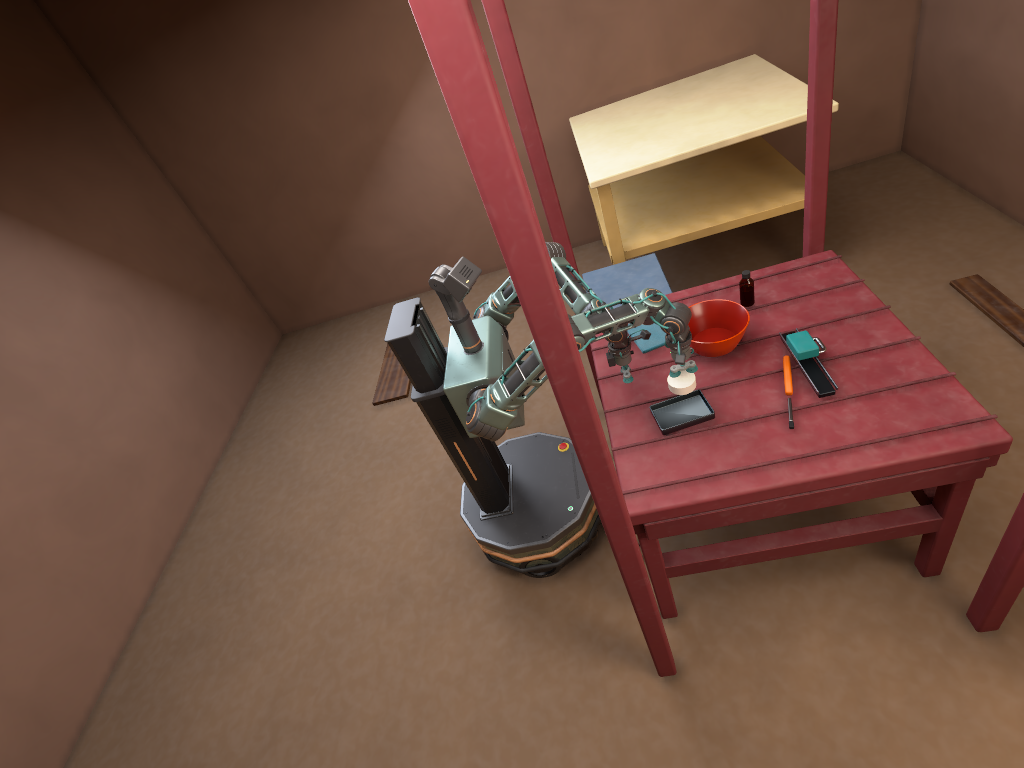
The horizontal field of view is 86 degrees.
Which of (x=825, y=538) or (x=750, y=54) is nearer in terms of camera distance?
(x=825, y=538)

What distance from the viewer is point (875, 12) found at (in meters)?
3.05

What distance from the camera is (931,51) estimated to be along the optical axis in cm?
304.5

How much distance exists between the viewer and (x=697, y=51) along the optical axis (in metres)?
3.16

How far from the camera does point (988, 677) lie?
4.961ft

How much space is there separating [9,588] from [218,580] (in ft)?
2.53

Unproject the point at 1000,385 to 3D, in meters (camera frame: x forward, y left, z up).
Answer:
(2.134, -1.902, -0.006)

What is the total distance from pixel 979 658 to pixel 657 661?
0.89 meters

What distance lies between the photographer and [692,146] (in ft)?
8.19

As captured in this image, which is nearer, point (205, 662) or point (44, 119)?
point (205, 662)

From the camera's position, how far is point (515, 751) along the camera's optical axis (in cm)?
174.4

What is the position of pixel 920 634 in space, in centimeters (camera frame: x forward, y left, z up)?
(163.2, -121.7, -74.6)

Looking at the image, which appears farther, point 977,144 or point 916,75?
point 916,75

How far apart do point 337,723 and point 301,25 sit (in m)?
3.44

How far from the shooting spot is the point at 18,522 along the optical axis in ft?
7.45

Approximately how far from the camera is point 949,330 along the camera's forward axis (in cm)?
239.9

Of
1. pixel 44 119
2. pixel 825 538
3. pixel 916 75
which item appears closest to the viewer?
pixel 825 538

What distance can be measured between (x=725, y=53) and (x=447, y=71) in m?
3.27

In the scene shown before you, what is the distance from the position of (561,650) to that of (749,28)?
11.070ft

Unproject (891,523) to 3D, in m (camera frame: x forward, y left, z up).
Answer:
(1.556, -1.078, -0.396)

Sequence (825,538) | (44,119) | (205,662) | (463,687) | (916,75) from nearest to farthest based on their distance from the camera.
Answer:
(825,538) → (463,687) → (205,662) → (44,119) → (916,75)

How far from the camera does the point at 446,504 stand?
101.60 inches

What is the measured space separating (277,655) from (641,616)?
1.62 m
